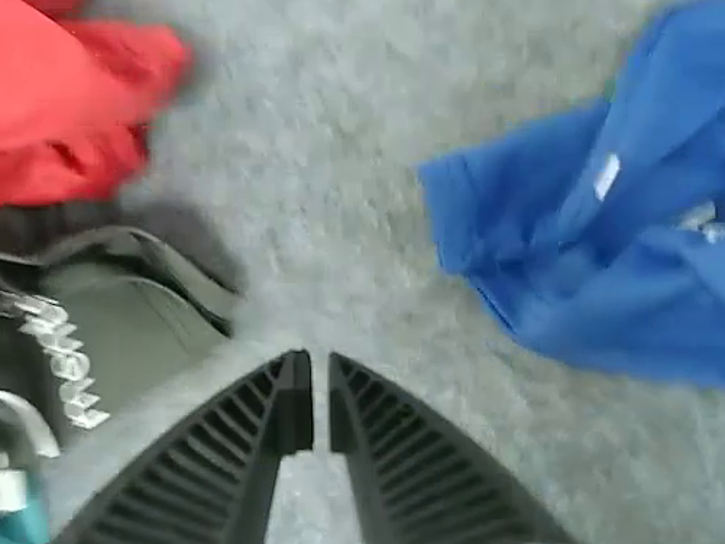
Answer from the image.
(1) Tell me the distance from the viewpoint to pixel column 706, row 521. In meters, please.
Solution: 0.237
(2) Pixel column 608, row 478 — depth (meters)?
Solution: 0.246
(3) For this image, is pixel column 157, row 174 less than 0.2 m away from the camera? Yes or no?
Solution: no
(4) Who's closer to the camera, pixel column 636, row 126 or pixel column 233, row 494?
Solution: pixel column 233, row 494
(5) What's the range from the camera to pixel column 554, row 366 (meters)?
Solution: 0.258
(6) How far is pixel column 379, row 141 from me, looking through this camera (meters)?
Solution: 0.296
